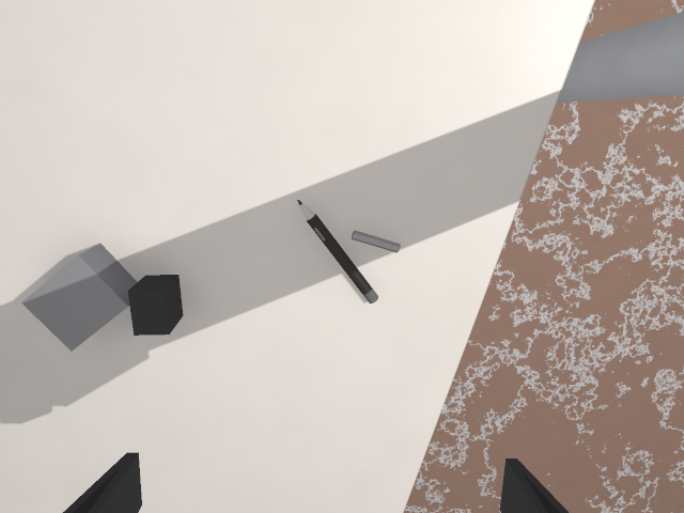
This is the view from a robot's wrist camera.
Measured from the camera, the spot at (608, 183) sits behind the pen located at (339, 254) by 82.2 cm.
Along the camera's viewing axis, the block located at (155, 305) is 40.5 cm out.
The spot at (464, 269) sits 44.6 cm from the camera.
A straight line from the pen located at (339, 254) to the block located at (155, 305) would be 15.8 cm long.
The distance from the camera to the spot at (51, 37) is 38.5 cm.
Measured from the camera, the spot at (371, 15) is 38.7 cm away.
Relative to the camera, the spot at (529, 130) sits at a depth of 41.4 cm.
The distance between the lens and the spot at (253, 271) is 44.2 cm.
